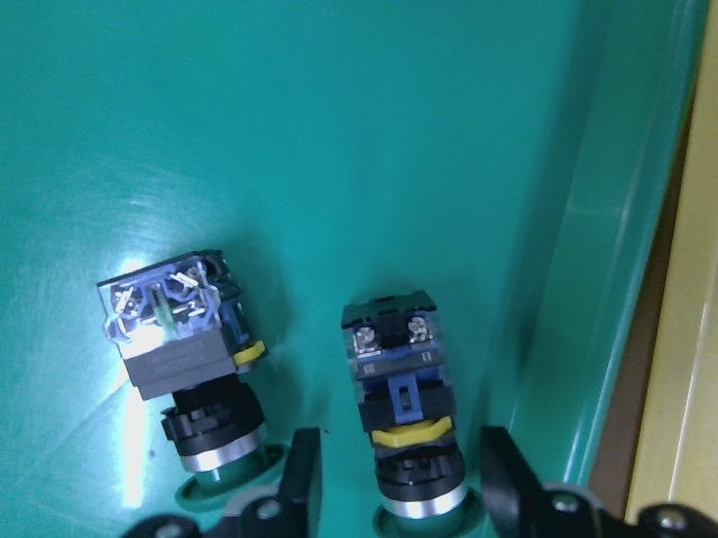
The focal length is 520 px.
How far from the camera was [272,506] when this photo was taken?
0.112 metres

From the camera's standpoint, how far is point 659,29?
0.159 m

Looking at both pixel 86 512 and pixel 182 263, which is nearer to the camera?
pixel 182 263

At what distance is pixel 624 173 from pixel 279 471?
0.147 m

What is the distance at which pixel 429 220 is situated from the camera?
18.5cm

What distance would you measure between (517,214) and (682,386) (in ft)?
0.245

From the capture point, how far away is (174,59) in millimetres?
178

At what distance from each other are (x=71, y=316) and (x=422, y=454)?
0.134m

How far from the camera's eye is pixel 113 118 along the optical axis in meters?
0.181

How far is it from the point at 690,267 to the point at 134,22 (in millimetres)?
196

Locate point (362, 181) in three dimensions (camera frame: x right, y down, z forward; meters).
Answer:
(0.001, -0.031, 0.183)

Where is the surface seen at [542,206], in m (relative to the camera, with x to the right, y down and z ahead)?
(0.064, -0.022, 0.184)

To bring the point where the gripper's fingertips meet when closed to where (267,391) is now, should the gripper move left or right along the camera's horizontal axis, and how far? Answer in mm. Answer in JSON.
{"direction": "left", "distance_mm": 47}

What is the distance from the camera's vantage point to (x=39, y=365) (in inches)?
7.53

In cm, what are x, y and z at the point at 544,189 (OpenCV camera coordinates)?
(6.4, -2.8, 18.3)

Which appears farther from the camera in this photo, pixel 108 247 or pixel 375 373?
pixel 108 247

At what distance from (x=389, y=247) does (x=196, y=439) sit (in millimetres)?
90

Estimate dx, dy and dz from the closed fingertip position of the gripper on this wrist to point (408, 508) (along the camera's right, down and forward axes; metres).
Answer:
(0.003, 0.018, 0.006)

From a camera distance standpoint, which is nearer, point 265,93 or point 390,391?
point 390,391

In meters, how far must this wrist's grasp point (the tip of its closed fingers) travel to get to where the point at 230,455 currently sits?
0.053

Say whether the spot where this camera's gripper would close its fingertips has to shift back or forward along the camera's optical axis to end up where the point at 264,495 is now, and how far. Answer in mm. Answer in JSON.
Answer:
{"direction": "back", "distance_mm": 42}

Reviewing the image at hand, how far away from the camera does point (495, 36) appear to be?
17.7 cm

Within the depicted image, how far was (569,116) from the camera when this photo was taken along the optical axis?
18.0 centimetres

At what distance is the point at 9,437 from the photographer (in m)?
0.194

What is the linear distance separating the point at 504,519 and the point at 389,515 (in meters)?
0.060
